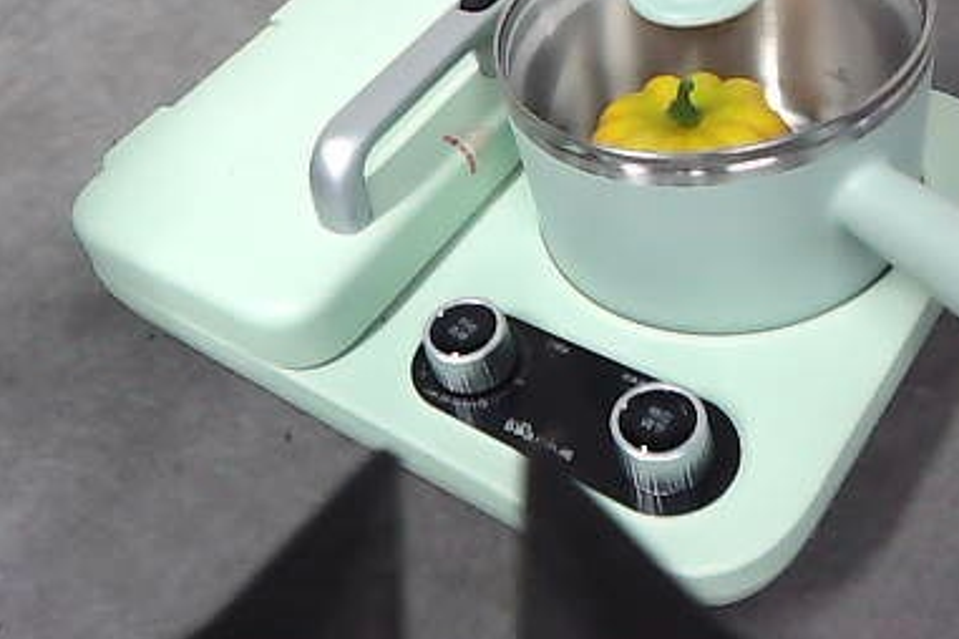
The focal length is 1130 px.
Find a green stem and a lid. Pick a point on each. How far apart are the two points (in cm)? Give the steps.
Green stem: pixel (683, 114), depth ≈ 43.4 cm
Lid: pixel (829, 1), depth ≈ 42.4 cm
Gap in the image plane ≈ 6.6 cm
Depth gap = 43.4 − 42.4 = 1.0 cm
Total distance = √(gap in the image plane² + depth gap²) = √(6.6² + 1.0²) = 6.7 cm
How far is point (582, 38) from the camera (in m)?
0.453
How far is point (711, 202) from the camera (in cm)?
37.5
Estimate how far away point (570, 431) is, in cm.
40.8
